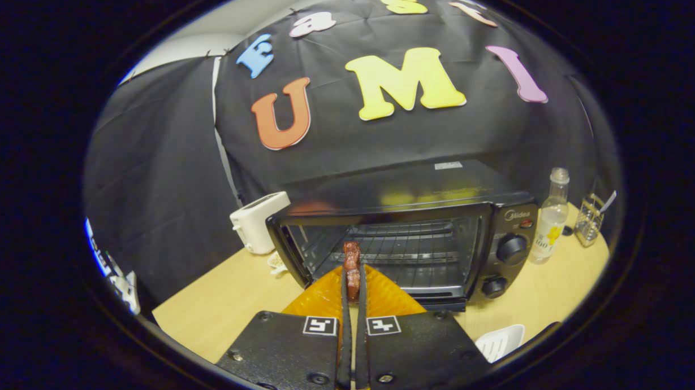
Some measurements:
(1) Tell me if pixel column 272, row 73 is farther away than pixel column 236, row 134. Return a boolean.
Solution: false
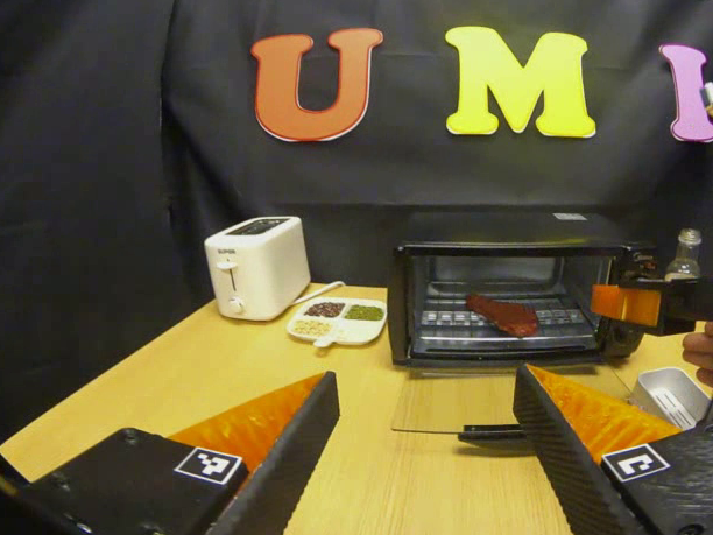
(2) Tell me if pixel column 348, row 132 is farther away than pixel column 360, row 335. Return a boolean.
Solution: true
